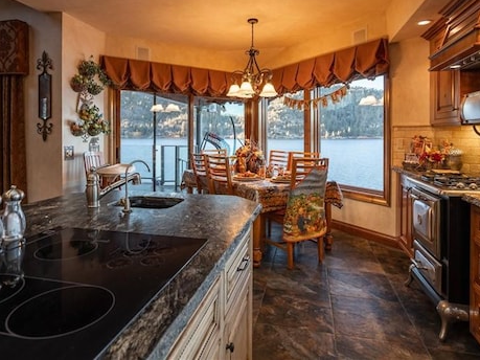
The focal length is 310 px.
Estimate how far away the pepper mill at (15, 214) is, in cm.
108.0
